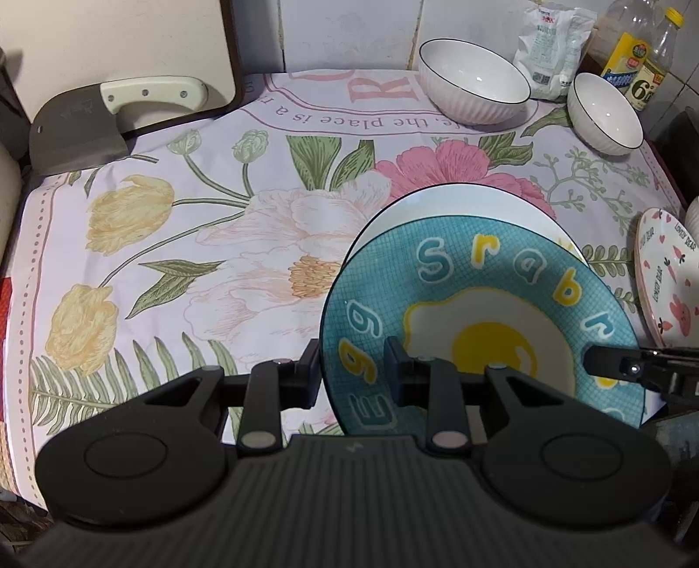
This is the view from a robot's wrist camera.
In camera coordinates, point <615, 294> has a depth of 234 mm.
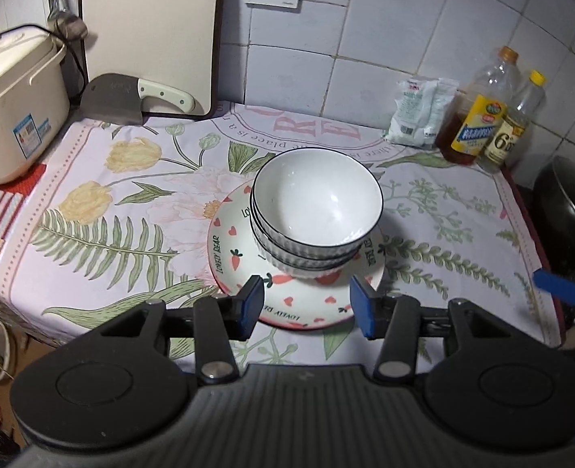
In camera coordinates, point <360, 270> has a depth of 336 mm.
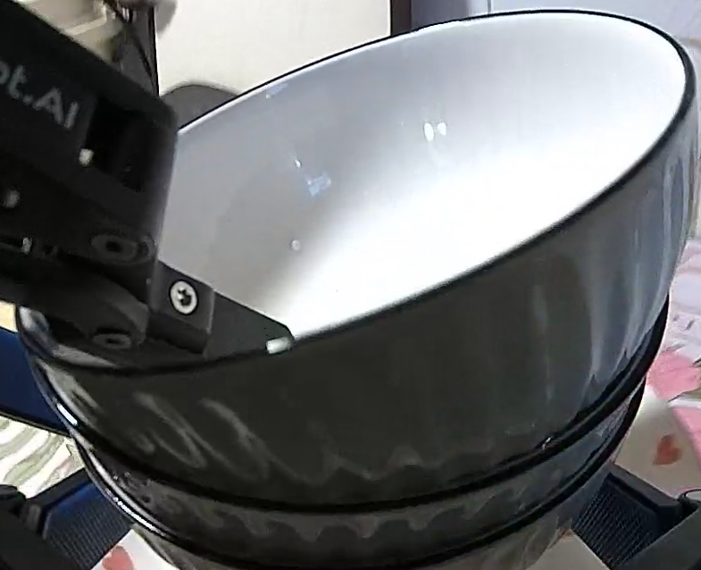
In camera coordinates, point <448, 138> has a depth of 151 mm.
